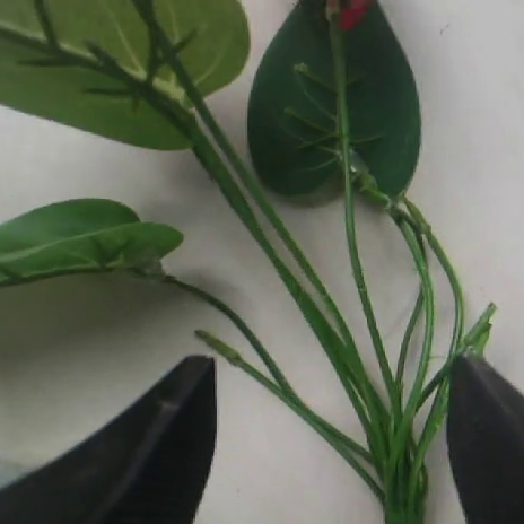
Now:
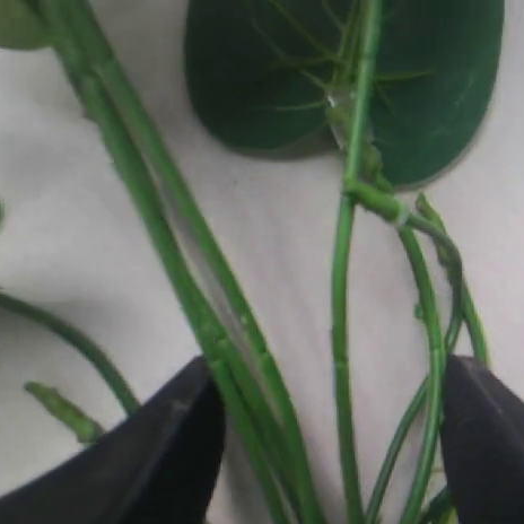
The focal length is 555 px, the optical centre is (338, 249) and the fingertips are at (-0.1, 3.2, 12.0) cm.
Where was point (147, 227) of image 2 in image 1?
[251, 233]
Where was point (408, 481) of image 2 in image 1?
[416, 362]
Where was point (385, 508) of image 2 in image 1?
[405, 378]
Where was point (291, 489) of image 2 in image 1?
[350, 371]
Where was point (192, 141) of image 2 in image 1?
[265, 191]
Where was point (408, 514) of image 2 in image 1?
[417, 384]
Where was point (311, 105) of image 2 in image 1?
[327, 163]
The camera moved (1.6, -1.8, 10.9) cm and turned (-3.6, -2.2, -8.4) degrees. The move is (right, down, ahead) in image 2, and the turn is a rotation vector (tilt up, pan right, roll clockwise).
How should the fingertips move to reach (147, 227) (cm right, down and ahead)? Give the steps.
Match in image 1: (251, 233)
Lens distortion: small
Without the rotation = (251, 233) rotated by (3.6, 2.2, 8.4) degrees = (278, 187)
Shift in x = 278 - 147 = 131 px
Pixels from centre = 278 - 338 = -60 px
Depth = (focal length * move right - pixels from centre * move ahead) / shift = (555 * 1.6 - (-60) * 10.9) / 131 = (888 - (-654)) / 131 = 1542 / 131 = 11.8 cm
Right of the camera = (x - centre x) * depth / focal length = (147 - 338) * 11.8 / 555 = -4.1 cm
Down from the camera = (y - centre y) * depth / focal length = (227 - 249) * 11.8 / 555 = -0.5 cm
Offset = (right, down, depth) - fingertips = (-4.1, -0.5, 11.8) - (-0.1, 3.2, 12.0) = (-4.0, -3.7, -0.2) cm
If I closed now, would that point be between the fingertips? no
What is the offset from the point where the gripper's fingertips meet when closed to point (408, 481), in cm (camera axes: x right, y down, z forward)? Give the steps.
Match in image 1: (416, 362)
Lens distortion: small
Without the rotation = (416, 362) rotated by (3.6, 2.2, 8.4) degrees = (422, 338)
Shift in y = 338 - 481 = -143 px
Pixels from centre = 338 - 249 = 89 px
Depth = (focal length * move down - pixels from centre * move ahead) / shift = (555 * (-1.8) - 89 * 10.9) / (-143) = (-999 - 970.1) / (-143) = -1969.1 / (-143) = 13.8 cm
Right of the camera = (x - centre x) * depth / focal length = (408 - 338) * 13.8 / 555 = 1.7 cm
Down from the camera = (y - centre y) * depth / focal length = (481 - 249) * 13.8 / 555 = 5.8 cm
Offset = (right, down, depth) - fingertips = (1.7, 5.8, 13.8) - (-0.1, 3.2, 12.0) = (1.8, 2.6, 1.8) cm
If I closed now, would that point be between the fingertips? no
